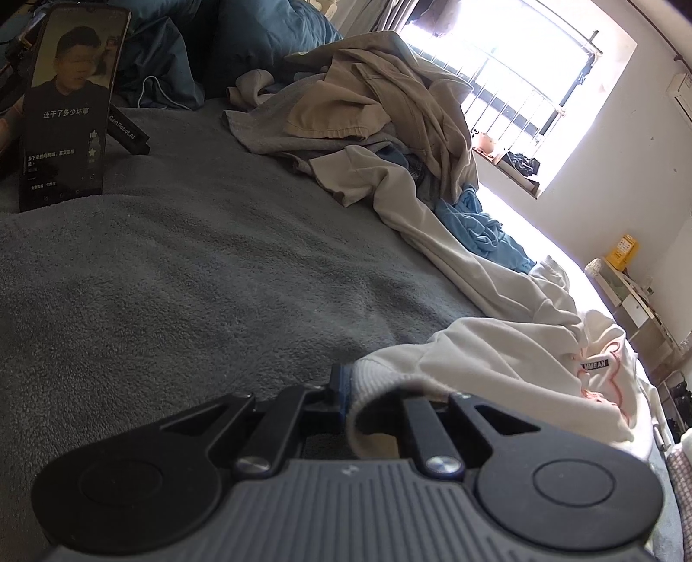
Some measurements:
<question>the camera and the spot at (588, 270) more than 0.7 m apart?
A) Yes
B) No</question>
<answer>A)</answer>
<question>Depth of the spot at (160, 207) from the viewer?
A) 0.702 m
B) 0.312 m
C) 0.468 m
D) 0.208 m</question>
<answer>D)</answer>
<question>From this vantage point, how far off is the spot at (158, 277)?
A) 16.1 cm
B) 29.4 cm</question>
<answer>A)</answer>
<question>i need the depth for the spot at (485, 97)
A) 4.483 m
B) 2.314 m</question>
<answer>B)</answer>
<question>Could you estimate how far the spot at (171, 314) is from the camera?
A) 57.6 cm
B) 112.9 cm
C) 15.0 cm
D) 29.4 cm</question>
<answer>C)</answer>
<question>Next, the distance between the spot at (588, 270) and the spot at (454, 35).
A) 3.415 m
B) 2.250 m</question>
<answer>B)</answer>
